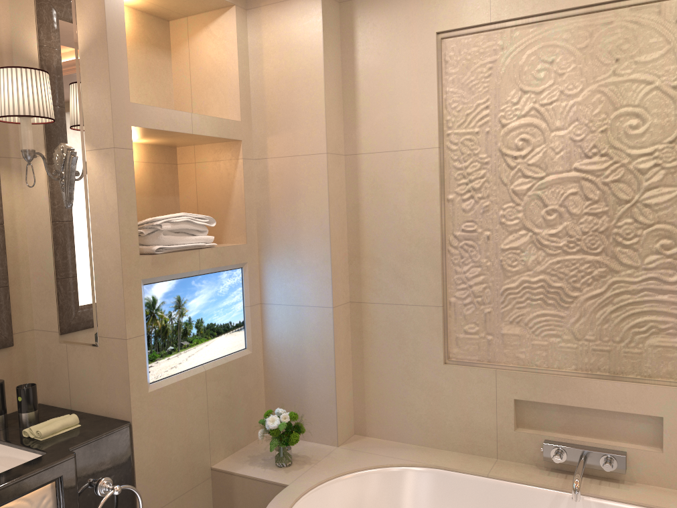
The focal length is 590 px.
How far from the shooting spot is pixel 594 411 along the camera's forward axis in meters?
2.21

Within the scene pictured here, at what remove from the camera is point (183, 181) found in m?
2.72

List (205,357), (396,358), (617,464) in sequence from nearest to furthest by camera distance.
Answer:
(617,464) → (205,357) → (396,358)

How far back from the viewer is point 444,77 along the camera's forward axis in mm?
2350

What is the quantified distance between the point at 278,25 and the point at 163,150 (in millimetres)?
743

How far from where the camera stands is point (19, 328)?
219 cm

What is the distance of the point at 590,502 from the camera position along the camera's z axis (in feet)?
6.72

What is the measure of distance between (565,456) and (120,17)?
2.19 metres

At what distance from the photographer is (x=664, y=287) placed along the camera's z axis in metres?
2.05

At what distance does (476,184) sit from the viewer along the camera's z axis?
2.33 metres

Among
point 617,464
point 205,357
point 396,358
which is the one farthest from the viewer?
point 396,358

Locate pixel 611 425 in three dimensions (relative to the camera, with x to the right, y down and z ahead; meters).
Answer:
(1.00, 0.63, 2.18)

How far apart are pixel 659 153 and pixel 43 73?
6.75 ft

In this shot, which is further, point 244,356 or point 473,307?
point 244,356

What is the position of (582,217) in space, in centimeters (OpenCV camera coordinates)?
(89, -13, 216)

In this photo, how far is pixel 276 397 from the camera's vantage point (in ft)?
8.75

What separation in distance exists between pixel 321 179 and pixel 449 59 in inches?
27.4

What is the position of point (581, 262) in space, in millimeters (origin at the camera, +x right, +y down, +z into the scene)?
(887, 31, 2169)

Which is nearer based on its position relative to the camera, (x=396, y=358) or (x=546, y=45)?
(x=546, y=45)

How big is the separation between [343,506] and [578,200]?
1.44m

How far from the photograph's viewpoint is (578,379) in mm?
2184

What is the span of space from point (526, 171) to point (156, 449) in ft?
5.56

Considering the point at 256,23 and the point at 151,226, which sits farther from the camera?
the point at 256,23
